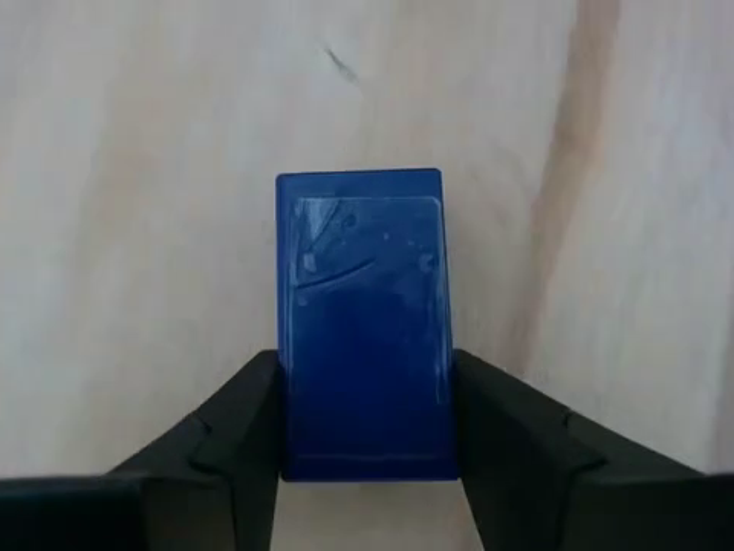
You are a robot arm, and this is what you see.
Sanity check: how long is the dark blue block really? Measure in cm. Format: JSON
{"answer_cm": 5.7}
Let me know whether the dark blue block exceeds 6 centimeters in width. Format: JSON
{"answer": false}
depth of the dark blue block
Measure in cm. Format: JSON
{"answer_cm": 9.2}
